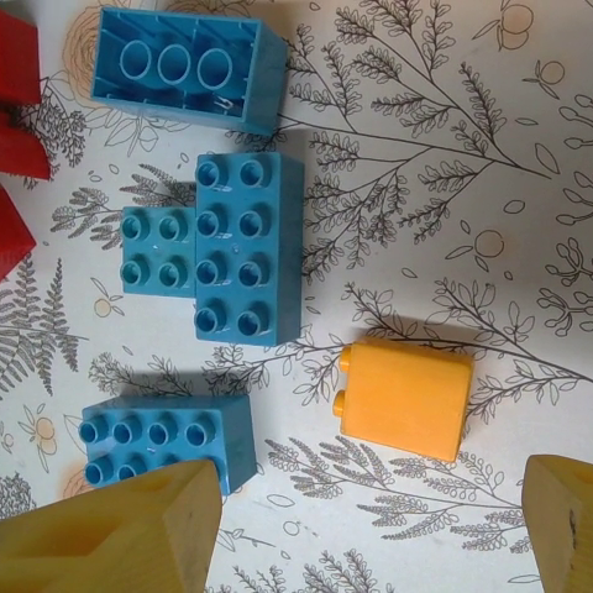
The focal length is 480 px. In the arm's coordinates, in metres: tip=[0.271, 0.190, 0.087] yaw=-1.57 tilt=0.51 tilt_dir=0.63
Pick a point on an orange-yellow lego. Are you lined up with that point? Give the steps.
Orange-yellow lego: at (405, 398)
Spot straight below the gripper: (428, 405)
Offset right in the image ≈ -0.007 m
Offset up in the image ≈ 0.002 m
Image right, in the arm's axes = (cos(yaw), sin(yaw)) = (cos(-1.57), sin(-1.57)) = (0.001, -1.000)
Image up, in the arm's axes = (-sin(yaw), cos(yaw)) = (1.000, 0.001)
Move = offset right × image right + offset up × image up = -0.007 × (0.001, -1.000) + 0.002 × (1.000, 0.001) = (0.002, 0.007) m
Goal = tip + move = (0.271, 0.190) + (0.002, 0.007) = (0.273, 0.197) m
Length of the move = √(0.002² + 0.007²) = 0.007 m
Lined up (within 0.02 m)? 0.007 < 0.02, so yes
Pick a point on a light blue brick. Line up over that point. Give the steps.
Light blue brick: at (164, 439)
Spot straight below the gripper: (428, 405)
Offset right in the image ≈ -0.096 m
Offset up in the image ≈ -0.018 m
Image right, in the arm's axes = (cos(yaw), sin(yaw)) = (cos(-1.57), sin(-1.57)) = (0.001, -1.000)
Image up, in the arm's axes = (-sin(yaw), cos(yaw)) = (1.000, 0.001)
Move = offset right × image right + offset up × image up = -0.096 × (0.001, -1.000) + (-0.018) × (1.000, 0.001) = (-0.018, 0.096) m
Goal = tip + move = (0.271, 0.190) + (-0.018, 0.096) = (0.253, 0.286) m
Length of the move = √((-0.018)² + 0.096²) = 0.098 m
Lined up before the move (within 0.02 m)? 0.098 ≥ 0.02, so no
